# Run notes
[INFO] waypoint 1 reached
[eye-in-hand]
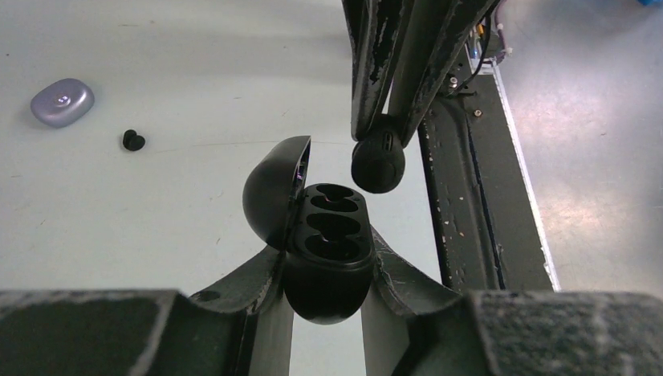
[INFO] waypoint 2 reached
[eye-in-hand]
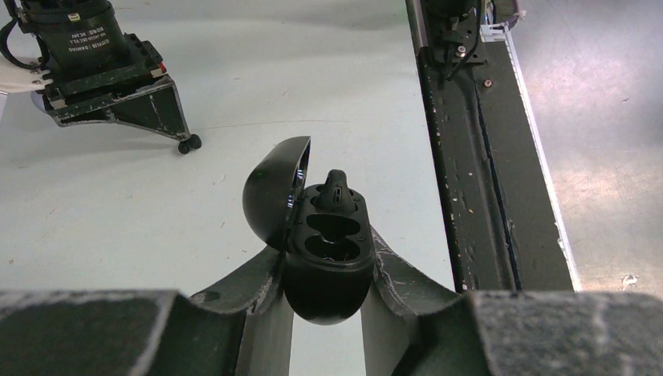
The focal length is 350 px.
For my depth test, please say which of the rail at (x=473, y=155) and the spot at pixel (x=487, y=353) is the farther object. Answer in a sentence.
Between the rail at (x=473, y=155) and the spot at pixel (x=487, y=353), the greater distance from the camera belongs to the rail at (x=473, y=155).
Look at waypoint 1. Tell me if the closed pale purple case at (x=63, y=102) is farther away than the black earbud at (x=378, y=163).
Yep.
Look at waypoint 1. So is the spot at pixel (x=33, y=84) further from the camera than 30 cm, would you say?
Yep.
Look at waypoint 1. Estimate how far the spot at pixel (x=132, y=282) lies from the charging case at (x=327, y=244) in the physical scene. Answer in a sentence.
The spot at pixel (x=132, y=282) lies at a distance from the charging case at (x=327, y=244) of about 32.7 cm.
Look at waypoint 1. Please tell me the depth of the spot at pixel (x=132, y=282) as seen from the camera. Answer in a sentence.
The spot at pixel (x=132, y=282) is at a depth of 34.7 cm.
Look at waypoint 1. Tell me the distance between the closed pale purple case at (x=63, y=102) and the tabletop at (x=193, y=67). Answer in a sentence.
A straight line from the closed pale purple case at (x=63, y=102) to the tabletop at (x=193, y=67) would be 15.2 cm long.
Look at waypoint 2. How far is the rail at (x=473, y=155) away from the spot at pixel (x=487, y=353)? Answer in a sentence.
The vector from the rail at (x=473, y=155) to the spot at pixel (x=487, y=353) has a length of 41.3 cm.
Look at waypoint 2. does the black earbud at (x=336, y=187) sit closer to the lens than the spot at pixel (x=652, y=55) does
Yep.
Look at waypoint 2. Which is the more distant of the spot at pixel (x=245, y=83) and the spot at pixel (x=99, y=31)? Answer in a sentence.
Seen from the camera, of the spot at pixel (x=245, y=83) and the spot at pixel (x=99, y=31) the further one is the spot at pixel (x=245, y=83).
